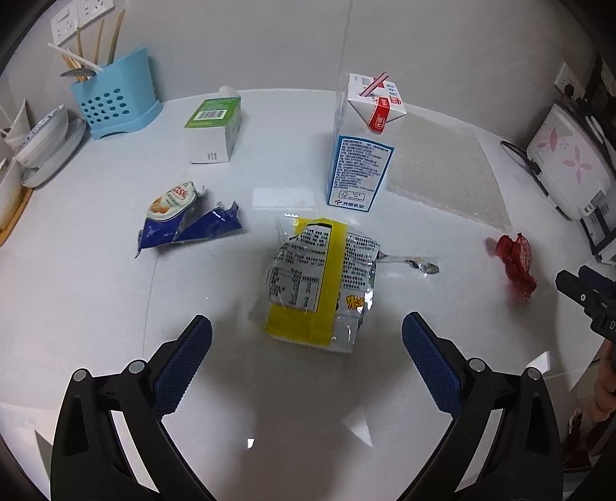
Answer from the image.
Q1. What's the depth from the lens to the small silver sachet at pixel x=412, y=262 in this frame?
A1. 19.3 cm

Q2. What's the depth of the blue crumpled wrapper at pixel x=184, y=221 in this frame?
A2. 15.5 cm

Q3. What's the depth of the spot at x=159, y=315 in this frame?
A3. 15.4 cm

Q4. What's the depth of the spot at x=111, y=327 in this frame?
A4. 14.2 cm

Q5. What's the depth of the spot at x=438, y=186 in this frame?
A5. 24.3 cm

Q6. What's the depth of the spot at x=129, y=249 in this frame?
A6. 17.7 cm

